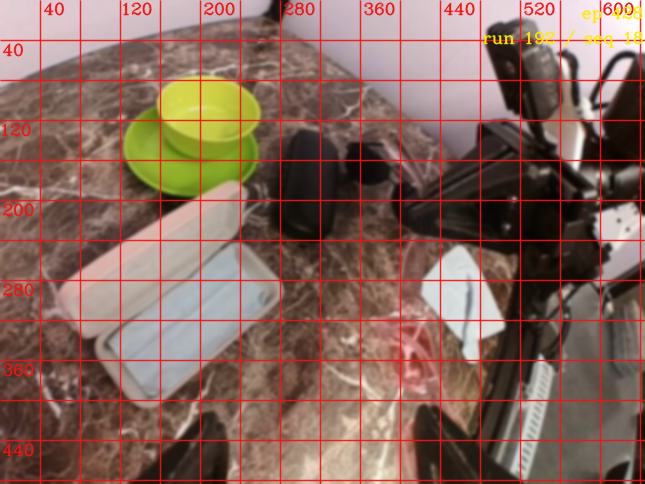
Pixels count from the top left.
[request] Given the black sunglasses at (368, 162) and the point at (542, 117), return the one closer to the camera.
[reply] The point at (542, 117).
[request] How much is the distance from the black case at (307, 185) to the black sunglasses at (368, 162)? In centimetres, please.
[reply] 10.2 cm.
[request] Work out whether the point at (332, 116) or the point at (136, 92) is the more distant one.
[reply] The point at (332, 116).
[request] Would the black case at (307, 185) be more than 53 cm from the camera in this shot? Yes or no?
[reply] No.
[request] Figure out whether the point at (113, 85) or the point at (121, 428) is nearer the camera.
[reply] The point at (121, 428).
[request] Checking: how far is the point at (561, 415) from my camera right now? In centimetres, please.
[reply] 36.8 cm.
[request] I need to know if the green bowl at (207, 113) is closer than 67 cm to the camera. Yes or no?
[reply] Yes.
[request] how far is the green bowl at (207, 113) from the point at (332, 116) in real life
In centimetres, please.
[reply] 20.8 cm.
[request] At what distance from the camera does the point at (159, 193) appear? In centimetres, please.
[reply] 32.3 cm.
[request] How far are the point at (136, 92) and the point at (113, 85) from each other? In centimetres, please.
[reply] 3.8 cm.
